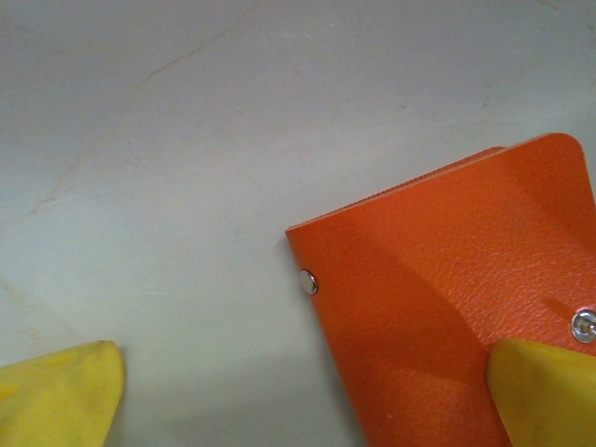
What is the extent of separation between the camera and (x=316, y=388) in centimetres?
9.9

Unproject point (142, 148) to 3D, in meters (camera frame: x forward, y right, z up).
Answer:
(0.095, -0.041, 0.019)

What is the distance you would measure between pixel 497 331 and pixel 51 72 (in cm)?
13.0

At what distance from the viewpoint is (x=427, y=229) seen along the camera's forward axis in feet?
0.28

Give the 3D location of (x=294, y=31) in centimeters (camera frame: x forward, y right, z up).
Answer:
(9.9, -0.1, 5.2)

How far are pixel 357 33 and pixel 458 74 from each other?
0.03m

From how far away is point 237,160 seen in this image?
97mm

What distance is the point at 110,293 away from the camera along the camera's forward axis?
9.5cm

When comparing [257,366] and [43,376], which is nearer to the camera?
[43,376]

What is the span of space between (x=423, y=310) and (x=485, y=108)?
0.06 meters

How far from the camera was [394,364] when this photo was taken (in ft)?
0.29

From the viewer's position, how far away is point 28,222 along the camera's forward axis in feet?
0.30

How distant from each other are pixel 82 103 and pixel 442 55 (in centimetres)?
9.9

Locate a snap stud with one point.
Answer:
(584, 325)

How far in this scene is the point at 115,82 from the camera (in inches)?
3.73

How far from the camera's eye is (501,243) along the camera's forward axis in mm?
88

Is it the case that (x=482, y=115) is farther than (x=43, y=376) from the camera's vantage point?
Yes
